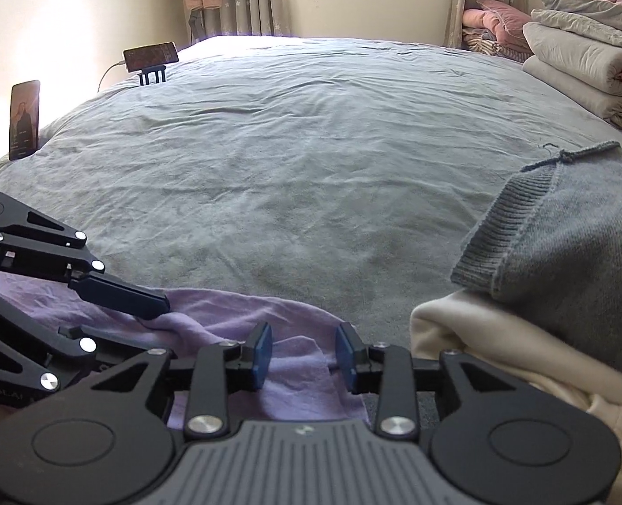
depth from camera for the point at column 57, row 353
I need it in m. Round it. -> 0.10
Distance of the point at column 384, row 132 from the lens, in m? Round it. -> 0.38
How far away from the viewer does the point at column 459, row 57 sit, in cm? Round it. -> 103
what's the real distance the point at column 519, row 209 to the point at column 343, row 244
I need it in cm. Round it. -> 12
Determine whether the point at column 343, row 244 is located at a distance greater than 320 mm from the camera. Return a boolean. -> false
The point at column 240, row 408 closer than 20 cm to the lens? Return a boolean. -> true
